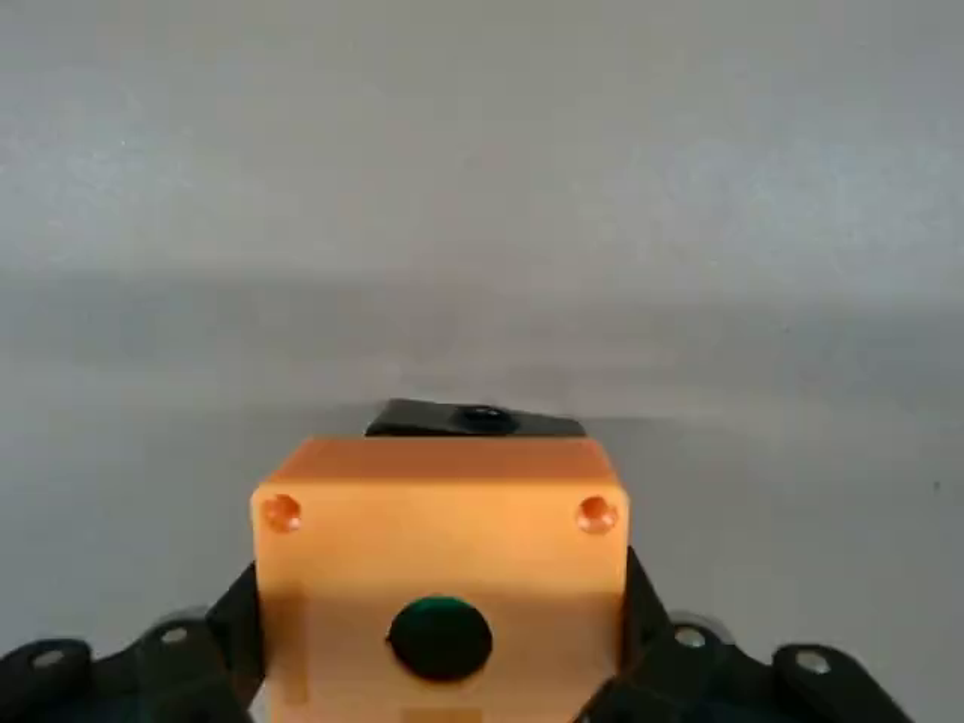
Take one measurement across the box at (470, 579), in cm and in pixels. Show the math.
Real size ≈ 7.4 cm
Opposite edges: (258, 579), (624, 579)
Apparent size = 624 - 258 = 366 px
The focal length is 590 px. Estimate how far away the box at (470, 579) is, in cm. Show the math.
Distance from the camera = focal length × real size / apparent size = 590 × 7.4 / 366 = 11.9 cm
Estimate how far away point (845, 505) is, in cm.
20.8
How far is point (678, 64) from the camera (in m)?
0.18
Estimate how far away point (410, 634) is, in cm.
12.1
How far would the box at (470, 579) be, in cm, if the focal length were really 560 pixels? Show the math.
Distance from the camera = focal length × real size / apparent size = 560 × 7.4 / 366 = 11.3 cm
